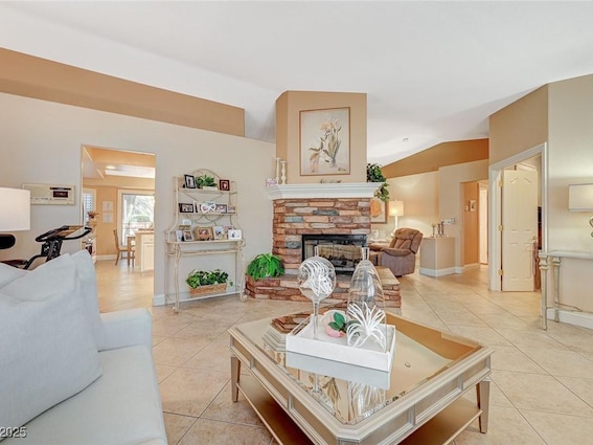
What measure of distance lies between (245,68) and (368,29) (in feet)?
5.24

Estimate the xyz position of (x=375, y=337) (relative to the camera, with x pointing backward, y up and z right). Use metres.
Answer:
(-1.29, -0.53, 0.37)

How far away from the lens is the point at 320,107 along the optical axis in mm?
4192

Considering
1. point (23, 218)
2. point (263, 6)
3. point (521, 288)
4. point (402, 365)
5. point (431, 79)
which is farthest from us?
point (521, 288)

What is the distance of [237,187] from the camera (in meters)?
4.41

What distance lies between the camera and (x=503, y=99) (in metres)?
3.98

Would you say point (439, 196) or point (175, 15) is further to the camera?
point (439, 196)

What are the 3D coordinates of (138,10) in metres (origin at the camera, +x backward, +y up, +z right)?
(-2.65, 1.98, -1.47)

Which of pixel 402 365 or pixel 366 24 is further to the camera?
pixel 366 24

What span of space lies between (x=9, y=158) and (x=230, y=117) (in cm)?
283

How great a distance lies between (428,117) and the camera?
191 inches

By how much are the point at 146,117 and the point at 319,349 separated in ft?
13.9

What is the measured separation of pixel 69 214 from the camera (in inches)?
131

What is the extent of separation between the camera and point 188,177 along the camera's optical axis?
3829 millimetres

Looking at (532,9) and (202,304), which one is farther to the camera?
(202,304)

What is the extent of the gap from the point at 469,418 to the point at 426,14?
3061 mm

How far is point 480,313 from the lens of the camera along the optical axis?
3.39 metres

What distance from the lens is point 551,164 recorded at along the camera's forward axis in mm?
3278

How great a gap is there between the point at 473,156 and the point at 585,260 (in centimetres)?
374

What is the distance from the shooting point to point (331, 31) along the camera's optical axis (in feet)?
9.14

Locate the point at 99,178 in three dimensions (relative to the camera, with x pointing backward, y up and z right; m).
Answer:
(-7.48, 1.16, -5.17)

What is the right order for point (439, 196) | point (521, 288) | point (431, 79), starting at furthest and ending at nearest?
point (439, 196) > point (521, 288) > point (431, 79)

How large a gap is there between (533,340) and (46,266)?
3.69 metres
